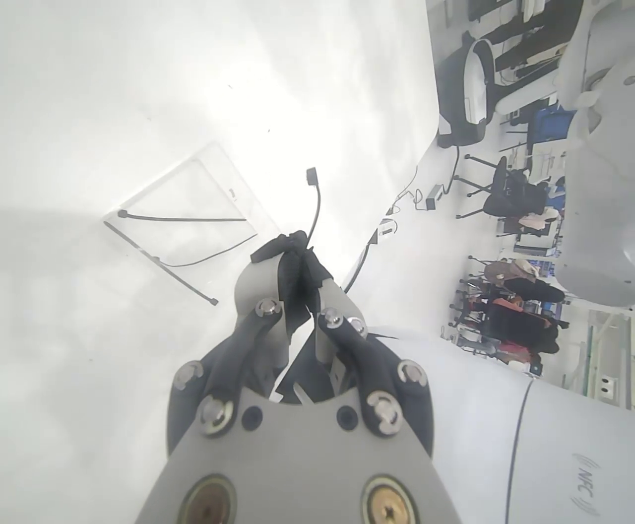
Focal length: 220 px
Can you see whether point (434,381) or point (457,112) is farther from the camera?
point (457,112)

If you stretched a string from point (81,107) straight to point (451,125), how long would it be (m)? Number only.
2.366

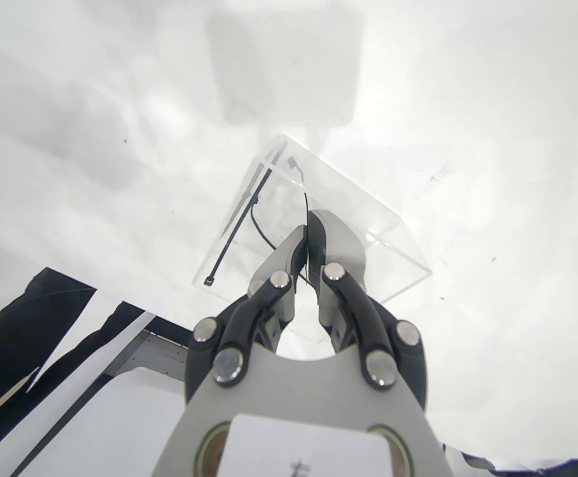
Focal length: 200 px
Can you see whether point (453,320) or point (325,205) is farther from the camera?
point (453,320)

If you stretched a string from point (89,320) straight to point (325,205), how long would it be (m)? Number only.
2.095

